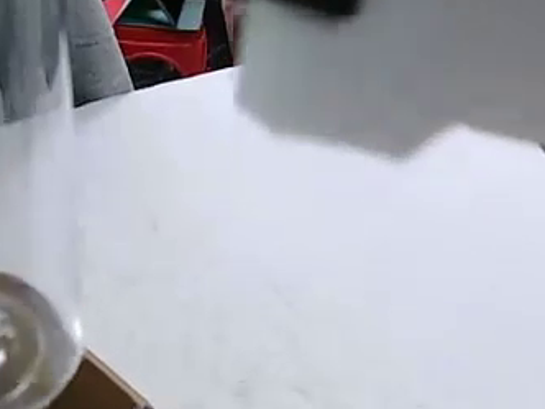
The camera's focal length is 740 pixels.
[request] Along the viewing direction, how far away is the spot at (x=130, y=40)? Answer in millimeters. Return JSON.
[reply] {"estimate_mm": 1914}
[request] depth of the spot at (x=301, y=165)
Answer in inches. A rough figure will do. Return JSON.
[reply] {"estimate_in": 22}
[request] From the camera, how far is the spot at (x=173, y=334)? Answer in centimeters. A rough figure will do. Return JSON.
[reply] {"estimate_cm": 37}
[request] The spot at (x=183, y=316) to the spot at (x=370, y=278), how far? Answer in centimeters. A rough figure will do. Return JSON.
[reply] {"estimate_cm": 11}
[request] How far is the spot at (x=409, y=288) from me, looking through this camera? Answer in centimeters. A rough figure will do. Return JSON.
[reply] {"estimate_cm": 41}
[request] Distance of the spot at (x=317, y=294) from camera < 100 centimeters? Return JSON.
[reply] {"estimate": true}
